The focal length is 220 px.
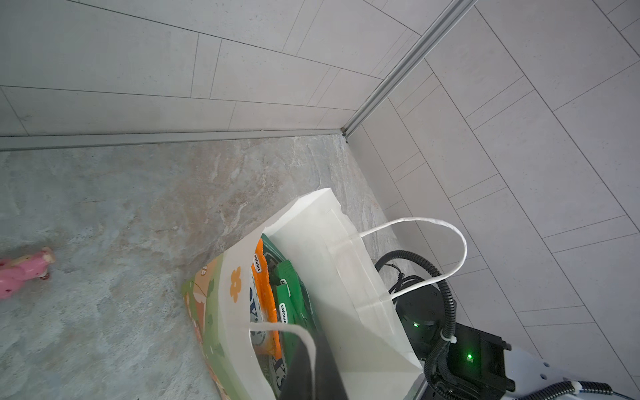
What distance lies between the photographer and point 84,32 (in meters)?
0.276

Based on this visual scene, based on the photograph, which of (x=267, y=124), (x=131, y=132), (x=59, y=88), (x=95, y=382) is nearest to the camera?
(x=95, y=382)

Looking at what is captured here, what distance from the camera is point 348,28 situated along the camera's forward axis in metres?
0.449

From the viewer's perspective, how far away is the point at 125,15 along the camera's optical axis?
28.1 cm

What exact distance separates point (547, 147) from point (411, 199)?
318mm

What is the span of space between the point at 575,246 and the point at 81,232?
92.6 centimetres

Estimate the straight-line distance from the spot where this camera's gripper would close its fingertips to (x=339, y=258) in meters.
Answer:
0.196

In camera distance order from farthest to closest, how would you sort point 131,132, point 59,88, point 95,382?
point 131,132, point 59,88, point 95,382

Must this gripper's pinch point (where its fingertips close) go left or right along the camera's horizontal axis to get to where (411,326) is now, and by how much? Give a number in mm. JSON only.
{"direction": "right", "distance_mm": 147}

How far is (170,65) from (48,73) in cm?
14.3

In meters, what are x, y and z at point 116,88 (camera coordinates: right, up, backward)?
(-0.302, 0.176, -0.347)

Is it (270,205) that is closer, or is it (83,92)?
(83,92)

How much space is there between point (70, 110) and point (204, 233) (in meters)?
0.262

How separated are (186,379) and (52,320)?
0.591ft

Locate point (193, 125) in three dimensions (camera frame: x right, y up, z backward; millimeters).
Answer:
(-251, 167, -477)

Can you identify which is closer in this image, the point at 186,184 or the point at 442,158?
the point at 186,184

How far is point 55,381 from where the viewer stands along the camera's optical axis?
0.260 meters

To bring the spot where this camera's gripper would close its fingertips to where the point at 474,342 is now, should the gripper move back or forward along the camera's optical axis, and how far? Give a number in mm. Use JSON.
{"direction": "forward", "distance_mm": 220}

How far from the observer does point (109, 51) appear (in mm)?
304

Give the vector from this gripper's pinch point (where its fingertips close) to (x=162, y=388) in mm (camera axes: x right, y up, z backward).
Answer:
(-205, -180, -211)

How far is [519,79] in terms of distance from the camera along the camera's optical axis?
0.489 m

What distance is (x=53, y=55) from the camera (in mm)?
281

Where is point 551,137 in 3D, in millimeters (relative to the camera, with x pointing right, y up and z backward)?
(511, 143, -476)

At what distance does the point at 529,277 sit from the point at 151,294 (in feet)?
2.671

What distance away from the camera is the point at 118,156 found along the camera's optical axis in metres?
0.383

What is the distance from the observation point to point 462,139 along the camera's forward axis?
1.919 ft

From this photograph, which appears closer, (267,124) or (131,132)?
(131,132)
